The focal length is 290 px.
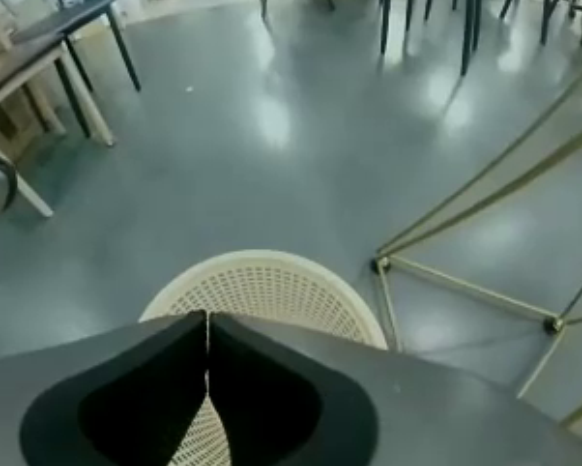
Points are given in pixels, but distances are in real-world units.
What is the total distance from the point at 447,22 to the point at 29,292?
2.25m

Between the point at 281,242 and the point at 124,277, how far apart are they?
0.38 metres

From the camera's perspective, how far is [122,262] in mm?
654

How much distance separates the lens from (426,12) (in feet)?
4.45

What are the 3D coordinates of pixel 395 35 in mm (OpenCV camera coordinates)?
(575, -939, 1273)

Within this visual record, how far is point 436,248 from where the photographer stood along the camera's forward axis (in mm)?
680

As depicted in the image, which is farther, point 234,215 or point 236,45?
point 236,45

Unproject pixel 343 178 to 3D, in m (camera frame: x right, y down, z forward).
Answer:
(0.141, -0.140, 0.789)

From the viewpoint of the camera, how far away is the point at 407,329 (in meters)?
0.59

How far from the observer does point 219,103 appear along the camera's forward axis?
3.286 ft

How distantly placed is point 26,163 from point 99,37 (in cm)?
153.0

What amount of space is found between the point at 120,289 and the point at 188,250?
0.19 m

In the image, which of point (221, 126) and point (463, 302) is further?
point (221, 126)

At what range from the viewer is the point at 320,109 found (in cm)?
95.6

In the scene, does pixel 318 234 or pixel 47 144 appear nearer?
pixel 318 234

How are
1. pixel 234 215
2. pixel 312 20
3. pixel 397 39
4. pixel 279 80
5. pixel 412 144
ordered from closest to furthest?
1. pixel 234 215
2. pixel 412 144
3. pixel 279 80
4. pixel 397 39
5. pixel 312 20

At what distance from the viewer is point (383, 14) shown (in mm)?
1021

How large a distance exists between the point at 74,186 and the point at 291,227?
0.72 meters

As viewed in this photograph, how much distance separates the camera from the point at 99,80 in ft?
3.93

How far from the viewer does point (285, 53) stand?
120.4 cm

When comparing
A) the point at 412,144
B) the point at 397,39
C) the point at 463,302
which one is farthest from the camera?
the point at 397,39

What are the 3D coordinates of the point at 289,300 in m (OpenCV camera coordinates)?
(-0.001, 0.089, 0.399)

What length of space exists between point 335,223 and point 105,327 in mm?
580
